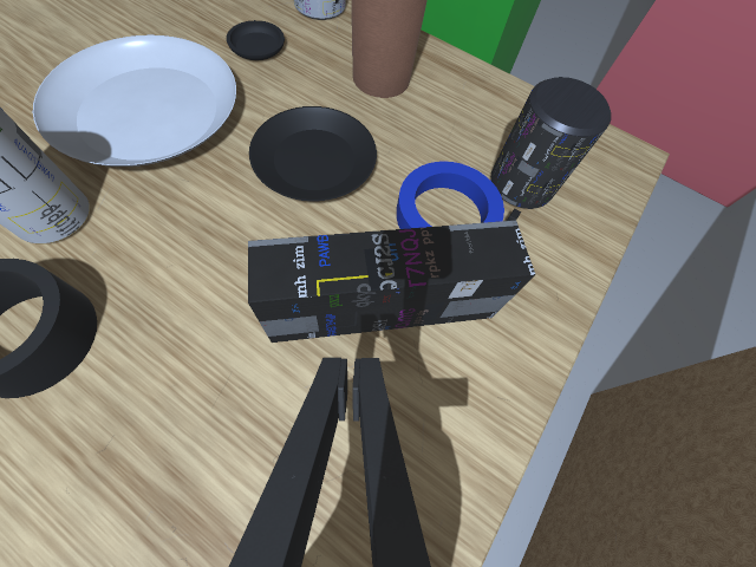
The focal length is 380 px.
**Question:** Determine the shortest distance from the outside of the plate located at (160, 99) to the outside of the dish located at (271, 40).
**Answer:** 3.2 cm

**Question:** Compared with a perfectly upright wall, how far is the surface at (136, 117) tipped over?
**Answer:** 90 deg

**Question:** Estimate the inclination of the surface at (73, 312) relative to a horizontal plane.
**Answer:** 90 deg

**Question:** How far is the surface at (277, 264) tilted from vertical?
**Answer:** 90 deg

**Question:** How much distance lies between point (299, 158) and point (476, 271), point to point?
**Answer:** 25.1 cm

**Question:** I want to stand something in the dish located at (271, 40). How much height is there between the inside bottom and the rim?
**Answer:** 1.0 cm

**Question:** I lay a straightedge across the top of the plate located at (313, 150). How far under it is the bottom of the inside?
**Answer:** 1.2 cm

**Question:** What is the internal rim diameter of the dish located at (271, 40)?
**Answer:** 6.3 cm

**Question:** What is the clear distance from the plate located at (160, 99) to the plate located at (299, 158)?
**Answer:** 3.2 cm

